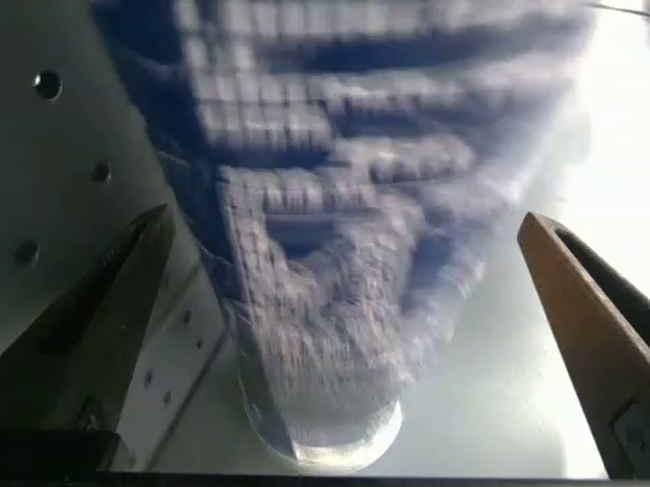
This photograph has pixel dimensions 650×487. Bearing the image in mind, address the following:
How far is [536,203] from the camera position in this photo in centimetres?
26.8

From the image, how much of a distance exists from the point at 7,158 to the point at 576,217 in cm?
27.5

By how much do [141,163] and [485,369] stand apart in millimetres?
169

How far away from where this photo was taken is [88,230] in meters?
0.12

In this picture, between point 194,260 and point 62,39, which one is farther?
point 194,260

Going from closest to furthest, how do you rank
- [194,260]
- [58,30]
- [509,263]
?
1. [58,30]
2. [194,260]
3. [509,263]

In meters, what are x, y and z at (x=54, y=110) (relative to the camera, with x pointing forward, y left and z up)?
(0.099, 0.062, 0.030)

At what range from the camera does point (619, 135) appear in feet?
1.02

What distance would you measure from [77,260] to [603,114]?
35.3 centimetres

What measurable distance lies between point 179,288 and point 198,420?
6.2cm

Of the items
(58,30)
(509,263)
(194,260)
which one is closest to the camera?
(58,30)

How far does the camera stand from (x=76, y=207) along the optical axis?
0.11 metres

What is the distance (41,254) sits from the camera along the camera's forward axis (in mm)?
107

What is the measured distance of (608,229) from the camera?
258mm

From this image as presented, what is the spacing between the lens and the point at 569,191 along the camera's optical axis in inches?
10.87

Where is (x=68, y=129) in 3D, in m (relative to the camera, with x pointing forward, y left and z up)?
(0.104, 0.061, 0.027)

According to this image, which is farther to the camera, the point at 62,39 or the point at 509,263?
the point at 509,263

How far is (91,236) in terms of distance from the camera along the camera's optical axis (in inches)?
4.74

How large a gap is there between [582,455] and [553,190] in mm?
156

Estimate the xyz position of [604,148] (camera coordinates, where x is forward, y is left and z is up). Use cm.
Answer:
(30.3, -18.8, 6.4)

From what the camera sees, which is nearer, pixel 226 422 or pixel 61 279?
pixel 61 279

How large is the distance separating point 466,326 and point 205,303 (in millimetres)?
125

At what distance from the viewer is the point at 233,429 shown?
186 millimetres
